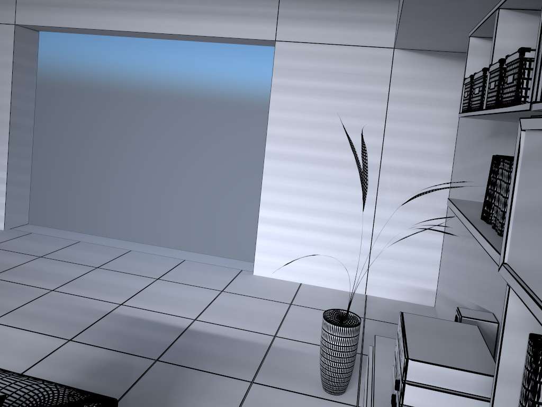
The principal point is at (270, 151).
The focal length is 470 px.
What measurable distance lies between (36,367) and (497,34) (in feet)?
9.41

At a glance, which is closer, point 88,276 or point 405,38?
point 405,38

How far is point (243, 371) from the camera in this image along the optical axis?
2.80 meters

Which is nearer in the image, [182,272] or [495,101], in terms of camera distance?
[495,101]

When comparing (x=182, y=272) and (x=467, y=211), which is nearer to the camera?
(x=467, y=211)

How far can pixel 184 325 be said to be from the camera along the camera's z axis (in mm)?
3320

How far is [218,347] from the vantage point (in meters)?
3.05

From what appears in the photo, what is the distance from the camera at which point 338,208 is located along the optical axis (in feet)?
14.0

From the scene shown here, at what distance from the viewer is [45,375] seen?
8.42 feet

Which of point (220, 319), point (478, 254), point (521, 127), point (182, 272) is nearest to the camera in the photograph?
point (521, 127)

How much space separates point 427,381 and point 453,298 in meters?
1.86

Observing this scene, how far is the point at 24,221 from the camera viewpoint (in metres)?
5.40

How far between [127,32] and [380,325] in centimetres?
361

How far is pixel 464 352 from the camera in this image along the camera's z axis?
176cm

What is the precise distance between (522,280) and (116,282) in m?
3.57

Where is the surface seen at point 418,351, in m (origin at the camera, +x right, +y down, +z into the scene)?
(0.55, 0.74, 1.74)

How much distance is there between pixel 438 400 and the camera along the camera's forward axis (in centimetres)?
166

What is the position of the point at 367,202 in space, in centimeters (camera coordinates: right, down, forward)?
(86, 46, 420)

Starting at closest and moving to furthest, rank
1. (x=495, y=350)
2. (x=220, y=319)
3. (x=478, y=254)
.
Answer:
(x=495, y=350), (x=478, y=254), (x=220, y=319)

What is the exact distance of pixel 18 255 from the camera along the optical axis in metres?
4.38

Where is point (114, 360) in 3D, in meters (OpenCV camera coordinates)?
(-0.93, 1.25, 2.78)

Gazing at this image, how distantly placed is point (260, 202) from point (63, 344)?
2.06 meters

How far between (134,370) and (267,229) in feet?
6.40
